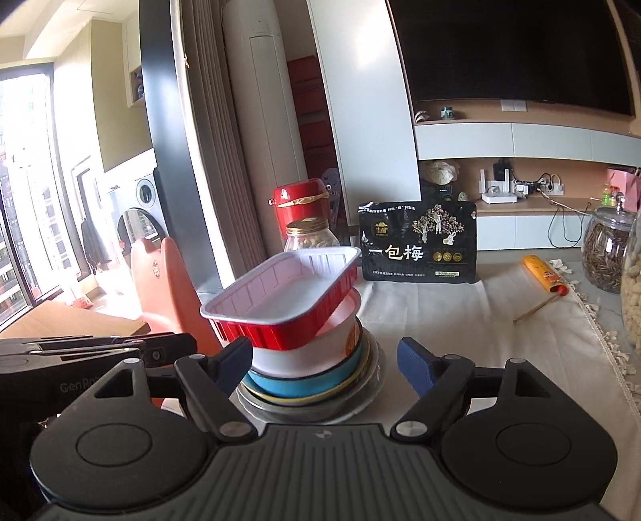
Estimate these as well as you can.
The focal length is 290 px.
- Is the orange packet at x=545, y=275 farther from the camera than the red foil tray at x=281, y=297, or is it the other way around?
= orange packet
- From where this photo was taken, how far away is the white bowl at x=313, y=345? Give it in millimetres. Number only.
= 259
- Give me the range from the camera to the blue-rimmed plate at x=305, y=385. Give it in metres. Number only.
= 0.272
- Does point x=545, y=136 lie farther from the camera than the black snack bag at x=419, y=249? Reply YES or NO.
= YES
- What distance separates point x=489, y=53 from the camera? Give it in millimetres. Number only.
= 1215
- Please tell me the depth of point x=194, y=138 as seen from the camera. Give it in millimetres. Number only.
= 1253
